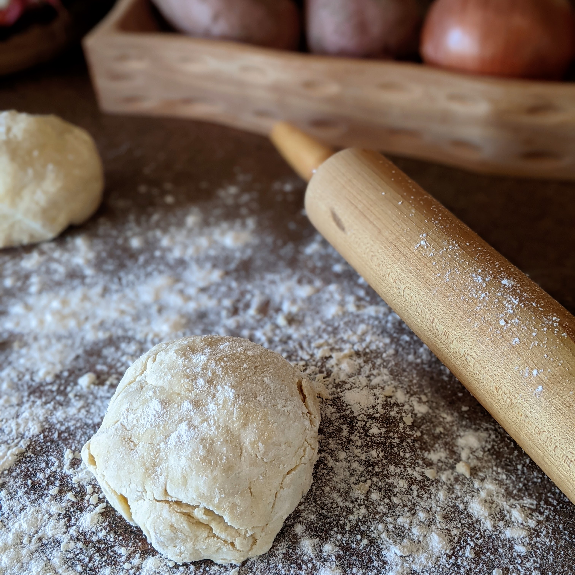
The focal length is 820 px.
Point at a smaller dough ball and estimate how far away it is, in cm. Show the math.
Location: (207, 447)
Edge pixels: (140, 526), (282, 357)
Apparent size = sqrt((282 - 140)**2 + (526 - 357)**2) = 221 px
Real size ~ 10.3 cm
Depth = focal length * real size / apparent size = 820 * 10.3 / 221 = 38.2 cm
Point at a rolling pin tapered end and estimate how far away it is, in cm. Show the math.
Location: (299, 149)
Edge pixels: (273, 127), (319, 166)
Apparent size = sqrt((319 - 273)**2 + (166 - 127)**2) = 60 px
Real size ~ 3.7 cm
Depth = focal length * real size / apparent size = 820 * 3.7 / 60 = 50.6 cm
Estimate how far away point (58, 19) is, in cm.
64.9
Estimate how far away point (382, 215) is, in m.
0.437
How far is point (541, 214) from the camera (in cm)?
53.3
